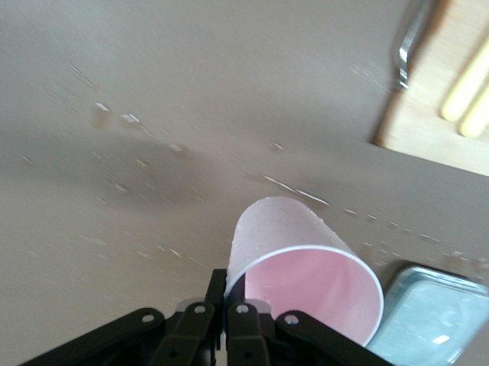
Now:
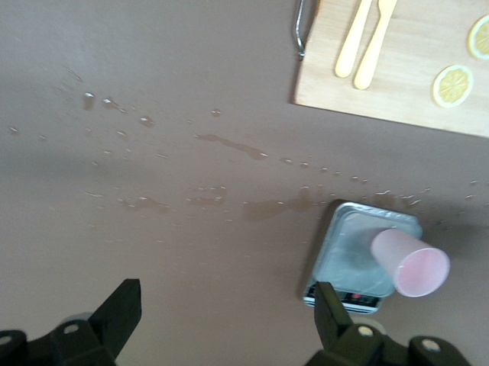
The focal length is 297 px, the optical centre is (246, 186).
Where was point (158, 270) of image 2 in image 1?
hidden
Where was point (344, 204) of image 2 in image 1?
[413, 269]
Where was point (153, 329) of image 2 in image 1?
out of view
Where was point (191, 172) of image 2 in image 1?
[231, 220]
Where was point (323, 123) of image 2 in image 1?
[405, 172]
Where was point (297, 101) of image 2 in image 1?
[384, 144]
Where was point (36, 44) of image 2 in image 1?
[27, 25]
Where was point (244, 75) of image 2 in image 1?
[321, 103]
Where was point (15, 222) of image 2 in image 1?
out of view
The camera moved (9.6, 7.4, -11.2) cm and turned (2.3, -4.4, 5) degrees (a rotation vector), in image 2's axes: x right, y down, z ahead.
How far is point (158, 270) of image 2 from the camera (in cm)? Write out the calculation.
Match in image 1: hidden, so can't triangulate
Estimated depth: about 50.0 cm
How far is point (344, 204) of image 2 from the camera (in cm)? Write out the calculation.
Match in image 1: (413, 269)
Lens distortion: small
With the camera's turn undone = (413, 269) rotated by (-2.3, 4.4, -5) degrees = (454, 270)
Disparity in x = 454 - 344 = 110 px
Pixels from centre = 454 - 246 = 208 px
Depth = (focal length * move right - pixels from centre * move ahead) / disparity = (297 * 9.6 - 208 * (-11.2)) / 110 = (2851.2 - (-2329.6)) / 110 = 5180.8 / 110 = 47.1 cm
